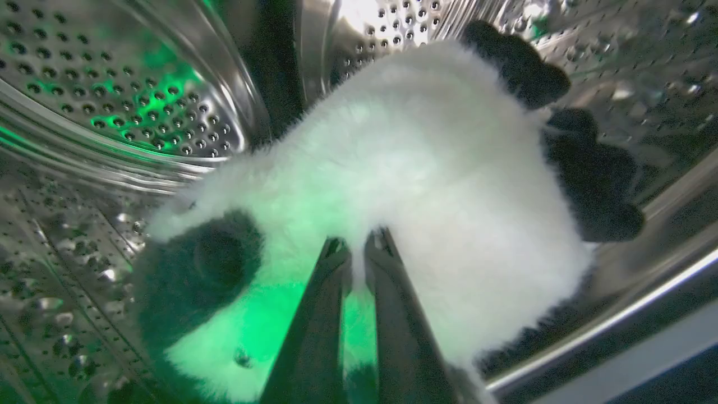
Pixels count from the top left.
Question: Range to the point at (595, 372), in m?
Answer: 0.088 m.

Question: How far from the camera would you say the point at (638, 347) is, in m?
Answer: 0.085 m.

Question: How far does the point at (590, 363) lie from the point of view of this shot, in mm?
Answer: 90 mm.

